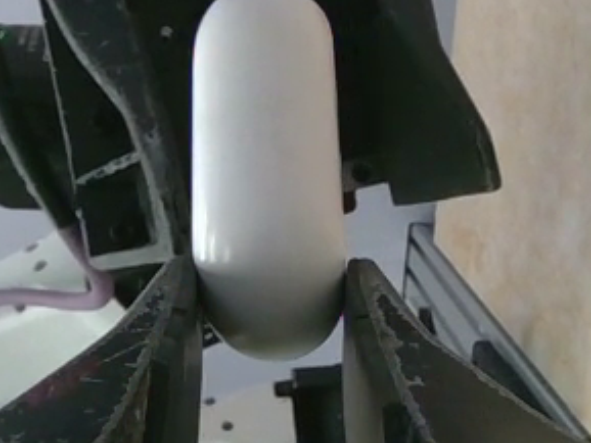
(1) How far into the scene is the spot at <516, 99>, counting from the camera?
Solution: The spot at <516, 99> sits about 581mm away.
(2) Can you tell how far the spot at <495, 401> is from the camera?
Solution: 88mm, roughly.
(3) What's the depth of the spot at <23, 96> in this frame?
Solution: The camera is 304mm from the spot at <23, 96>.
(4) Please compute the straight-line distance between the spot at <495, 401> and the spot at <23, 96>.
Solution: roughly 251mm
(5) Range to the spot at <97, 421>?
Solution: It's roughly 82mm from the lens.
